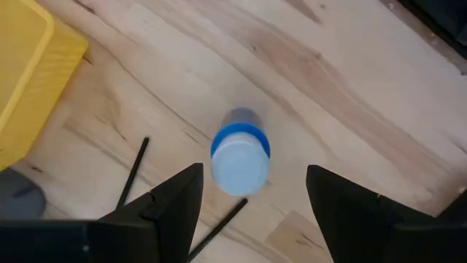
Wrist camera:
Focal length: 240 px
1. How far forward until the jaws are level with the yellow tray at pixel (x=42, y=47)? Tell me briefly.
Still 5.6 centimetres.
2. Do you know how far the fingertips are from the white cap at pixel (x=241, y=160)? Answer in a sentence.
That's about 1.1 centimetres.
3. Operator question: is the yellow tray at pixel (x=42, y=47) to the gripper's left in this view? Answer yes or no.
yes
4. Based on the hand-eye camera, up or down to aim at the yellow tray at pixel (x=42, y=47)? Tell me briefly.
Up, toward the yellow tray at pixel (x=42, y=47).
